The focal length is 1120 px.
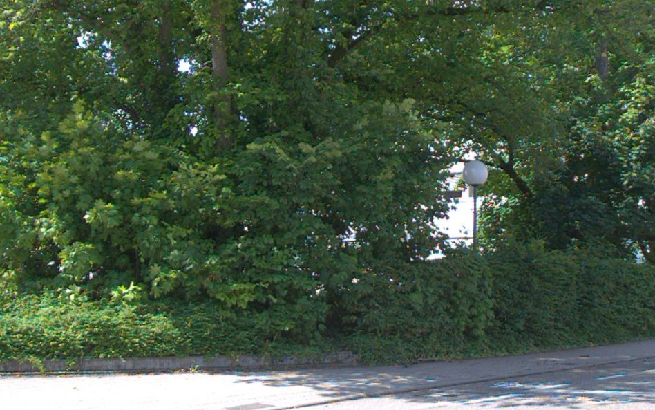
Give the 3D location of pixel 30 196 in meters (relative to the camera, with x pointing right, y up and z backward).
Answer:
(-5.07, 0.15, -18.99)

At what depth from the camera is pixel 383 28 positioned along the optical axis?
868 inches

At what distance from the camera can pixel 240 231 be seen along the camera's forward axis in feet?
67.4

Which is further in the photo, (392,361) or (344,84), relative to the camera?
(344,84)

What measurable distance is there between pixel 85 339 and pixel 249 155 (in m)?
4.03

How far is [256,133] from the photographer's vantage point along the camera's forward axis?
2048 centimetres

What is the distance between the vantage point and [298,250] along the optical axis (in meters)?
19.2

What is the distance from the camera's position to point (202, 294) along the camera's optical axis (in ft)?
61.6

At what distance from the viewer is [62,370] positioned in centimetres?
1711

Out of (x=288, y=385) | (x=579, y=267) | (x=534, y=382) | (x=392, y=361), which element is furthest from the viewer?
(x=579, y=267)

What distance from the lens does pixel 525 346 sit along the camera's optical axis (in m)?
23.7

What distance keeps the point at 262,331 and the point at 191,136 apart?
18.9 ft

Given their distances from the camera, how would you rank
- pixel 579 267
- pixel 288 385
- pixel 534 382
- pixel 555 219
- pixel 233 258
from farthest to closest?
pixel 555 219, pixel 579 267, pixel 233 258, pixel 534 382, pixel 288 385

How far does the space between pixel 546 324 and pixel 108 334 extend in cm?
1108

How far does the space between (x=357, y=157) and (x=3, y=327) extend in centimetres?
673

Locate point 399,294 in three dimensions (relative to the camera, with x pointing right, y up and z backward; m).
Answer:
(1.33, -1.57, -20.60)

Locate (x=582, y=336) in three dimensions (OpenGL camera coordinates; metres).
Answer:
(5.95, -2.92, -26.03)

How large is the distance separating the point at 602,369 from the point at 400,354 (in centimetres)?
360

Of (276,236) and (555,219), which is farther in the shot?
(555,219)

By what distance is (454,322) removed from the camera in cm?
2198

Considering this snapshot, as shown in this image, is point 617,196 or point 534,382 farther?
point 617,196

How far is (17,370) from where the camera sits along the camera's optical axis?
1696 centimetres

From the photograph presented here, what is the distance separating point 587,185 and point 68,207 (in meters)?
16.2
